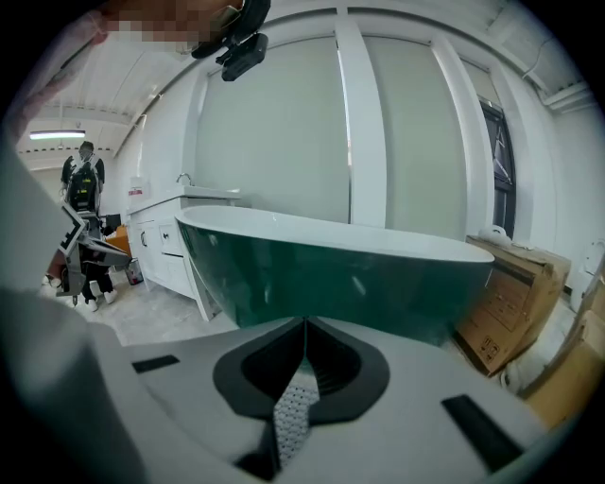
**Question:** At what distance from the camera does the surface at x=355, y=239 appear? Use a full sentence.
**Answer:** The surface at x=355, y=239 appears at a camera distance of 83.4 centimeters.

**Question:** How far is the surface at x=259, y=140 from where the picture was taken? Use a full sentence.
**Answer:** From the lens, the surface at x=259, y=140 is about 103.8 centimeters away.

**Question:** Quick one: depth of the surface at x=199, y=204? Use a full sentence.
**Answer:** The z-distance from the camera to the surface at x=199, y=204 is 70.2 centimeters.

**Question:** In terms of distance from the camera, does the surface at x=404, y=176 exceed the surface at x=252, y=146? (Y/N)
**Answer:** N.

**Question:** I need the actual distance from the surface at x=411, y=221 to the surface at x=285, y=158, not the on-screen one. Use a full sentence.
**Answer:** The 3D distance between the surface at x=411, y=221 and the surface at x=285, y=158 comes to 110.8 centimeters.

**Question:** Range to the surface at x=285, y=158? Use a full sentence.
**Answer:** The distance from the camera to the surface at x=285, y=158 comes out to 103.9 centimeters.

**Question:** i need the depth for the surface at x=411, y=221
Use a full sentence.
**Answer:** The distance from the camera to the surface at x=411, y=221 is 93.6 centimeters.

